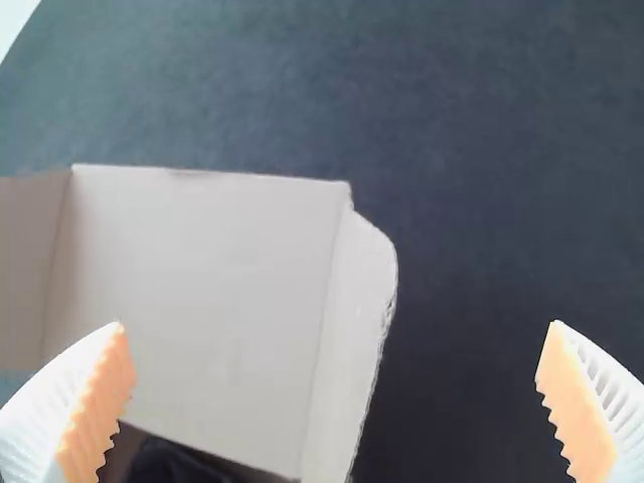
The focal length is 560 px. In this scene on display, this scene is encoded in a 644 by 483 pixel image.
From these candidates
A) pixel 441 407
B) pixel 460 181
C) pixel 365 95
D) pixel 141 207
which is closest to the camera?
pixel 141 207

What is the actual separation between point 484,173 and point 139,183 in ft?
0.74

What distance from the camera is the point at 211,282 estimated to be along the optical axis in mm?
240

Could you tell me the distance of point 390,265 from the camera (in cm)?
14.9

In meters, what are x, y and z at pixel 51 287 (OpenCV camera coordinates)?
(-0.151, 0.018, 0.267)

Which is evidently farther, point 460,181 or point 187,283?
point 460,181

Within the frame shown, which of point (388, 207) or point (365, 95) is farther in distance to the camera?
point (365, 95)

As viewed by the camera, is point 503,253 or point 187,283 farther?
point 503,253

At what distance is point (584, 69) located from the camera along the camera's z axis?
14.88 inches

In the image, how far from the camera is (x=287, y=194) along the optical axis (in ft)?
0.78

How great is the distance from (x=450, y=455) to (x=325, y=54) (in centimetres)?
32.7

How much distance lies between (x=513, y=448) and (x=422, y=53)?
0.31 m

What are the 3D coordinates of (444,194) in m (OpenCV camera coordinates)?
(0.076, -0.039, 0.362)

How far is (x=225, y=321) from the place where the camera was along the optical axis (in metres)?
0.24

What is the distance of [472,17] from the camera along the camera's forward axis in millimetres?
425

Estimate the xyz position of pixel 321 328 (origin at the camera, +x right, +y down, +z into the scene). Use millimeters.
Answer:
(-3, 30, 222)

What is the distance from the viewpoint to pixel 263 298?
0.762ft

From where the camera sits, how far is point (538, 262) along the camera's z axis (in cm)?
32.7

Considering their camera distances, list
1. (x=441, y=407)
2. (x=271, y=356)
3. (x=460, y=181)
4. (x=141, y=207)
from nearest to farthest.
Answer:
1. (x=271, y=356)
2. (x=141, y=207)
3. (x=441, y=407)
4. (x=460, y=181)

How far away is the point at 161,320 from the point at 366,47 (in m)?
0.30

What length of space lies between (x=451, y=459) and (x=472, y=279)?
0.368 feet

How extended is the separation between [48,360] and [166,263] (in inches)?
3.82

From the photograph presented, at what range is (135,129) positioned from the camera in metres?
0.46
